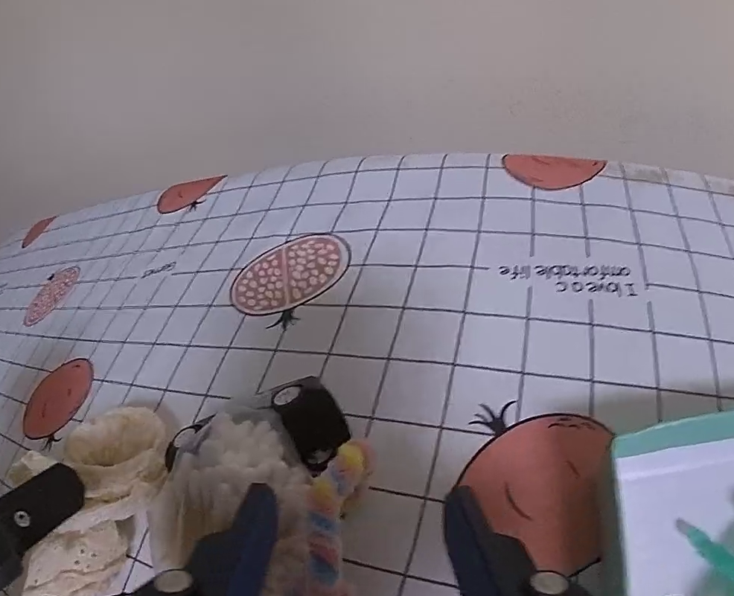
(1) What's the distance between pixel <501, 105> and pixel <677, 511>, in cm?
Solution: 29.4 centimeters
(2) Depth reading at pixel <7, 573>, in cm?
Solution: 7.6 centimeters
(3) Pixel <521, 306> is how far from pixel <170, 38>, in cm?
Solution: 38.4 centimeters
(4) Work out how far pixel <521, 306> is from the camera's viewpoint. Report lengths in cm.
Solution: 20.2 centimeters
(5) Along the camera's optical axis, how much farther is pixel <170, 38> than pixel <2, 556>, in cm?
Solution: 27.4 centimeters
(6) Which is the more faraway one, pixel <501, 105> or pixel <677, 511>?
Solution: pixel <501, 105>
(7) distance camera pixel <234, 50>
Report lengths in cm.
Solution: 34.7 centimeters
